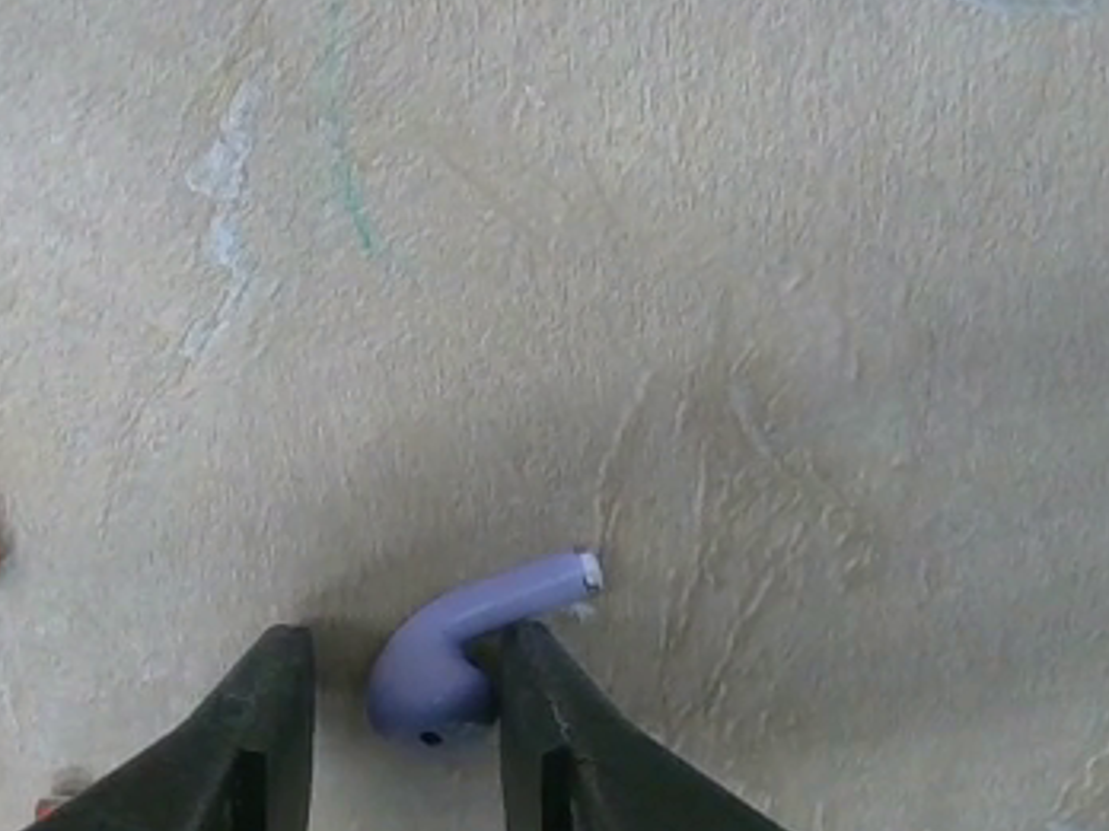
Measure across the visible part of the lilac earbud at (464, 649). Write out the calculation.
Actual size ≈ 2.8 cm
Edge pixels: (392, 739), (539, 558)
Apparent size = √((539 − 392)² + (739 − 558)²) = 233 px
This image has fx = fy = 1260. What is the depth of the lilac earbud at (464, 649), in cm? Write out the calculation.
Depth = focal length × actual size ÷ apparent size = 1260 × 2.8 ÷ 233 = 15.1 cm
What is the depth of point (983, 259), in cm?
13.7
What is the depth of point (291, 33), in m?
0.13
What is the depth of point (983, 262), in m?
0.14
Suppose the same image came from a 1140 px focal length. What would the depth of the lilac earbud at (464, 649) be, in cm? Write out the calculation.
Depth = focal length × actual size ÷ apparent size = 1140 × 2.8 ÷ 233 = 13.7 cm
